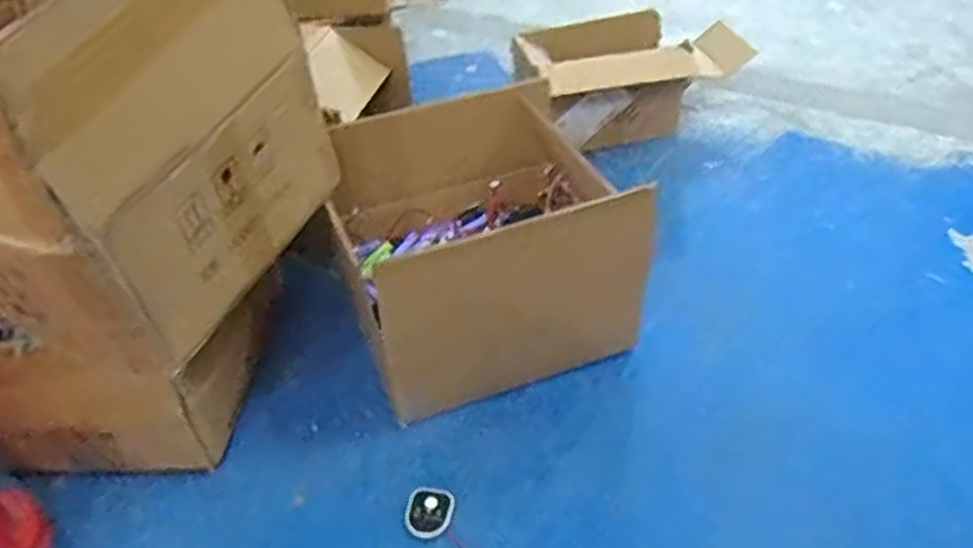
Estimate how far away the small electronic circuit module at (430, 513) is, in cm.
88.4
